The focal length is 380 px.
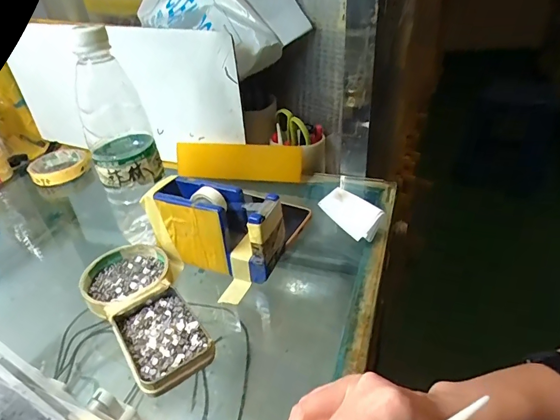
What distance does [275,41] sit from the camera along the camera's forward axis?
0.516 meters

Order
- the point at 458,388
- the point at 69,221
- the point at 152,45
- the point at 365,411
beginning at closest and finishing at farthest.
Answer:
the point at 365,411 → the point at 458,388 → the point at 152,45 → the point at 69,221

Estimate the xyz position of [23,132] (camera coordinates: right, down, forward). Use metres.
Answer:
(-0.466, -0.141, 0.695)

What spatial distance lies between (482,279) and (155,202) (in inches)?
63.38

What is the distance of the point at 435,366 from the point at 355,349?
1.565m

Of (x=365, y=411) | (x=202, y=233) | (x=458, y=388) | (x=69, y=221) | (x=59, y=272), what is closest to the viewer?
(x=365, y=411)

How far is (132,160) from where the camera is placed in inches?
15.05

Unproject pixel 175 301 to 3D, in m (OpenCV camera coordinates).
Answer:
(-0.097, 0.085, 0.356)

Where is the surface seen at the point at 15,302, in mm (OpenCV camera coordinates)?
(-461, 160, 668)

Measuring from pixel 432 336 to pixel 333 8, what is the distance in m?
1.431

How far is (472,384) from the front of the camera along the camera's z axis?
0.932ft

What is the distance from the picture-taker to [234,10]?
0.516m

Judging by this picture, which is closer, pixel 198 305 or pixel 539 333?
pixel 198 305

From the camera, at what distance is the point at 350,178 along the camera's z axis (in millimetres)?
545

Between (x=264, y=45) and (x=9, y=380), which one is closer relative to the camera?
(x=9, y=380)

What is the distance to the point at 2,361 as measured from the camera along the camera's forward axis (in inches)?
12.46

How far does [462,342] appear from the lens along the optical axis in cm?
163.8

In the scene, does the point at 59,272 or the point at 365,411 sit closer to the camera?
the point at 365,411

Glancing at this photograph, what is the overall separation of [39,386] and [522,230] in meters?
1.623

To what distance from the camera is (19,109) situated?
2.219 feet

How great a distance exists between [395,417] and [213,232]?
220 mm

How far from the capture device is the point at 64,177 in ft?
1.932

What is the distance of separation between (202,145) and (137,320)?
292mm
